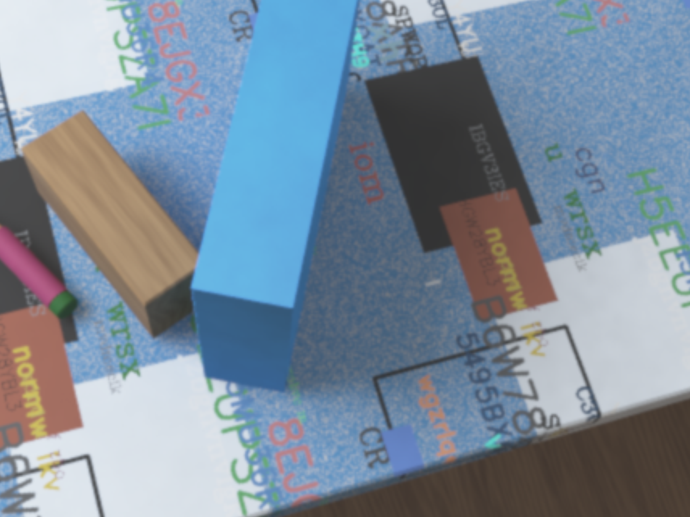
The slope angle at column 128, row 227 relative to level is 0°.
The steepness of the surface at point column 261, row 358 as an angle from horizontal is 90°.
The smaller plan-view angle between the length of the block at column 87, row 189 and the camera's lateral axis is 51°.
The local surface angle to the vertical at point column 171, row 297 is 1°.
